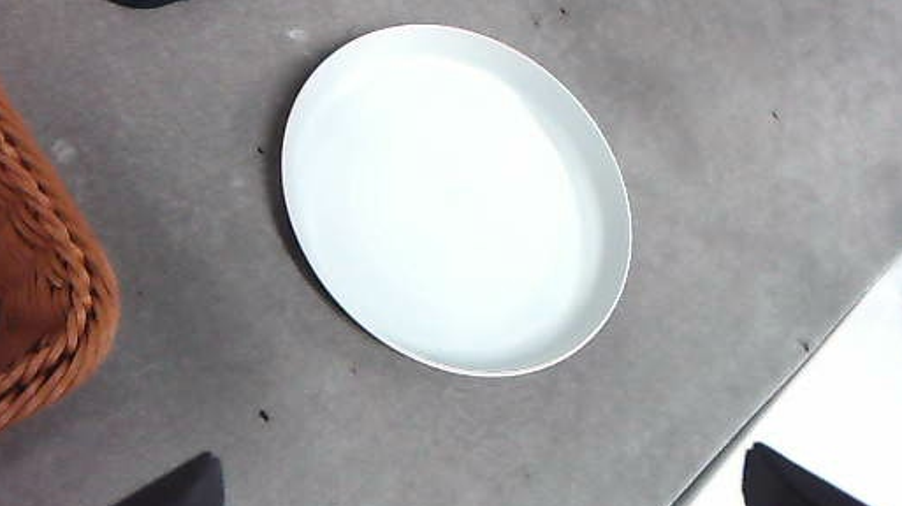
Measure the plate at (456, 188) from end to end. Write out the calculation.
Physical size: about 18.7 cm
Endpoints: (321, 65), (592, 336)
Size in the image = sqrt((592 - 321)^2 + (336 - 65)^2) = 383 px
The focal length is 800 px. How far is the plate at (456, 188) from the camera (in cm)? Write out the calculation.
Depth = focal length * physical size / size in the image = 800 * 18.7 / 383 = 39.1 cm
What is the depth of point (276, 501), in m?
0.33
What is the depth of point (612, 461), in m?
0.40
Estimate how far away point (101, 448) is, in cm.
30.4
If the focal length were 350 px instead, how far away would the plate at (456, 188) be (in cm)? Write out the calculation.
Depth = focal length * physical size / size in the image = 350 * 18.7 / 383 = 17.1 cm
